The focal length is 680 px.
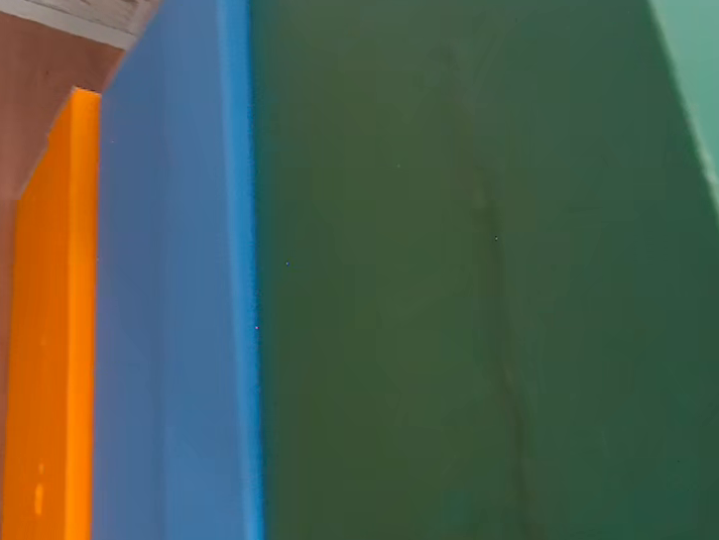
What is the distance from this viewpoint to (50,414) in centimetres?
28.3

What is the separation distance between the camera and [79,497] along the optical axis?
25.7 centimetres

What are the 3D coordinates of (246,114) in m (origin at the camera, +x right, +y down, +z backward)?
(-0.037, -0.047, -0.213)

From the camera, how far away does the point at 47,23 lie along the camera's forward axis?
1.460ft

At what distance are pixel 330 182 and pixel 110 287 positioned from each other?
135 millimetres

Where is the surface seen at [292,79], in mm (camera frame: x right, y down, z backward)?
(-21, -53, -199)

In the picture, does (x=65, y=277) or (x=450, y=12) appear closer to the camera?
(x=450, y=12)

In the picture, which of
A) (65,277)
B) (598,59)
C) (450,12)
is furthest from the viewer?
(65,277)

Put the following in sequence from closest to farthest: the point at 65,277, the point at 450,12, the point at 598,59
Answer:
the point at 598,59, the point at 450,12, the point at 65,277

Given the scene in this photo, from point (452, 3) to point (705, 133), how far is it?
59mm

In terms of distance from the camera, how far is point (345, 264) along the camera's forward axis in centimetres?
17.2

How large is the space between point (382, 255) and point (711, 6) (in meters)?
0.08

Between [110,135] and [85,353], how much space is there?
0.09 m

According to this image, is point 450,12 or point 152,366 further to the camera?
point 152,366

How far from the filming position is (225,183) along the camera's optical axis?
205mm

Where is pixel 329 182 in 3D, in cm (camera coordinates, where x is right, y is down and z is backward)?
(-0.9, -2.2, -18.0)

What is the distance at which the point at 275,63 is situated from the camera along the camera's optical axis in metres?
0.21

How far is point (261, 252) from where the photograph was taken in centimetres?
20.0

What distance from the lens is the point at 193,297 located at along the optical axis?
213 mm

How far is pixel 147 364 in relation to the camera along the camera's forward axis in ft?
0.77

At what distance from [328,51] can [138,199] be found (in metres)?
0.11
